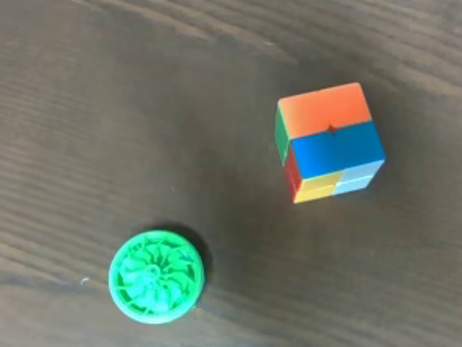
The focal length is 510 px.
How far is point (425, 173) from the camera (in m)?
0.335
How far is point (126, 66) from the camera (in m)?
0.331
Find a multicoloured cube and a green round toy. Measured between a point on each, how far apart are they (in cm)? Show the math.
Multicoloured cube: pixel (332, 154), depth ≈ 27.7 cm
Green round toy: pixel (156, 268), depth ≈ 27.9 cm
Offset in the image plane ≈ 11.5 cm
Depth offset = 27.9 - 27.7 = 0.2 cm
Total distance = √(offset in the image plane² + depth offset²) = √(11.5² + 0.2²) = 11.5 cm
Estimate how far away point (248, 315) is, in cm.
30.2
